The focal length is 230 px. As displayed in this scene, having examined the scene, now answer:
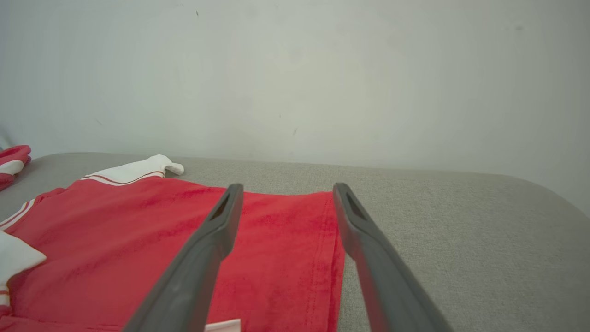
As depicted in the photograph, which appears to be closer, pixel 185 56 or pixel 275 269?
pixel 275 269

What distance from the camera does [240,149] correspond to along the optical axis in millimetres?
569

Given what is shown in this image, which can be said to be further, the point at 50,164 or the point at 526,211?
the point at 50,164

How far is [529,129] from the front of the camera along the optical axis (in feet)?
1.373

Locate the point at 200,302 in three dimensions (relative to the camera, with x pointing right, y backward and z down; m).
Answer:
(-0.026, -0.062, 0.039)

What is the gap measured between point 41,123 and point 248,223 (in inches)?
33.77

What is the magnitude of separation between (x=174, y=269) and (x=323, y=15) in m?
0.452

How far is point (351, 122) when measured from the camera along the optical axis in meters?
0.483

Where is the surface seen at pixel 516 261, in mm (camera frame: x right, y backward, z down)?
(213, -206, 94)

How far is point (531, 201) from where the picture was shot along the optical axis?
0.281 m

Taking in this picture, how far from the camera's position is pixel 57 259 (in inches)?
8.64

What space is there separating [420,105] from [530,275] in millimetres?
329

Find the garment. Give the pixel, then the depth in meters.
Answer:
[152,239], 0.237 meters

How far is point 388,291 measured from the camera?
0.058 metres

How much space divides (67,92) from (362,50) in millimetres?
755

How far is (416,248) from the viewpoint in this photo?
224 mm

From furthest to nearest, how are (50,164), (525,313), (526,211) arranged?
(50,164) > (526,211) > (525,313)

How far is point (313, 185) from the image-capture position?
0.323m
